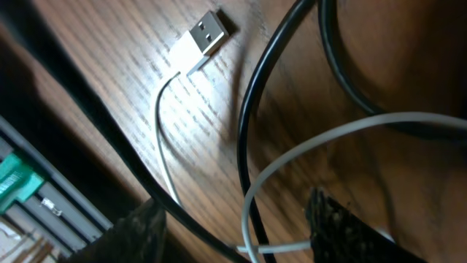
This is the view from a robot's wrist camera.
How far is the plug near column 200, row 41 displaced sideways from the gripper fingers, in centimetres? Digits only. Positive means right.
-1.3

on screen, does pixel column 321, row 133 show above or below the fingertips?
above

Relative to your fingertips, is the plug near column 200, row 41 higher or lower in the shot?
higher

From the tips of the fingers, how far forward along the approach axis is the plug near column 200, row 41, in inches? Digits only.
1.4

